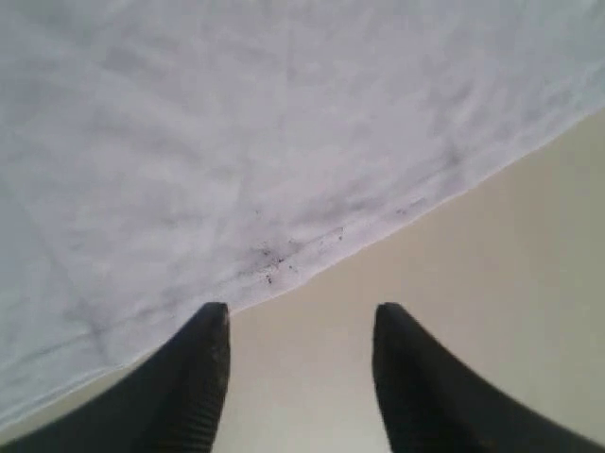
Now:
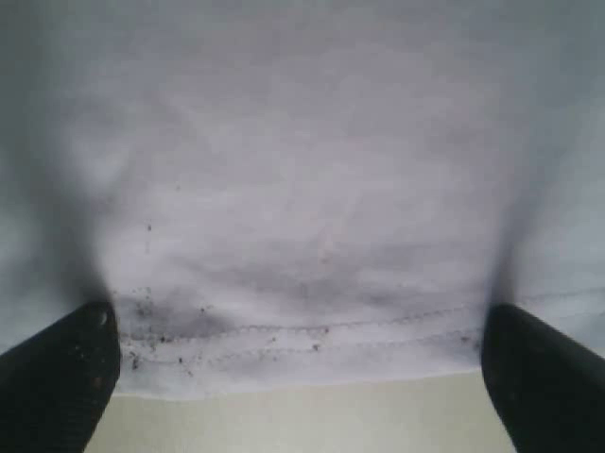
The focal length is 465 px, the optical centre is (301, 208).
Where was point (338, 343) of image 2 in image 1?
[351, 232]
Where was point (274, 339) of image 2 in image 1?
[324, 241]
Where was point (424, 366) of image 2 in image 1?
[389, 228]
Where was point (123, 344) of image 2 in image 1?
[263, 270]
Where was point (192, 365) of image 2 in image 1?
[296, 267]
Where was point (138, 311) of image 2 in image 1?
[264, 253]
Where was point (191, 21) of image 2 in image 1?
[250, 123]
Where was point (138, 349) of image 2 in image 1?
[270, 272]
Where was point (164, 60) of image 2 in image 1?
[244, 142]
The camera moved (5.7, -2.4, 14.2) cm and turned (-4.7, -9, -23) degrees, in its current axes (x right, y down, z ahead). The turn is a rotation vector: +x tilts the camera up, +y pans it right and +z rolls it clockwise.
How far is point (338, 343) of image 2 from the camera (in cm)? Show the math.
In image 1: (351, 232)
Lens distortion: small
Without the rotation = (351, 232) rotated by (4.7, 9, 23) degrees = (418, 228)
Disparity in y = 228 - 343 = -115 px
Pixels from centre = 228 - 208 = 20 px
Depth = (focal length · move down - pixels from centre · move ahead) / disparity = (465 · (-2.4) - 20 · 14.2) / (-115) = (-1116 - 284) / (-115) = -1400 / (-115) = 12.2 cm
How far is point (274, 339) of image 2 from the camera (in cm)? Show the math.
In image 1: (324, 241)
Lens distortion: small
Without the rotation = (324, 241) rotated by (4.7, 9, 23) degrees = (389, 225)
Disparity in x = 389 - 274 = 115 px
Pixels from centre = 389 - 301 = 88 px
Depth = (focal length · move right - pixels from centre · move ahead) / disparity = (465 · 5.7 - 88 · 14.2) / 115 = (2650.5 - 1249.6) / 115 = 1400.9 / 115 = 12.2 cm
